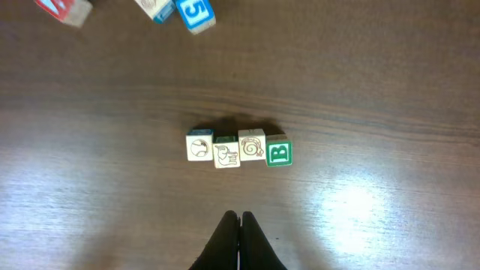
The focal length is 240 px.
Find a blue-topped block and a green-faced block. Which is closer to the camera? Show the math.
Blue-topped block: at (196, 10), depth ≈ 24.5 cm
Green-faced block: at (279, 143), depth ≈ 27.7 cm
Compare the depths: 24.5 < 27.7
Closer: blue-topped block
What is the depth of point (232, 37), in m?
0.283
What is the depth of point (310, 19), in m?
0.279
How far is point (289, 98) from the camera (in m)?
0.299
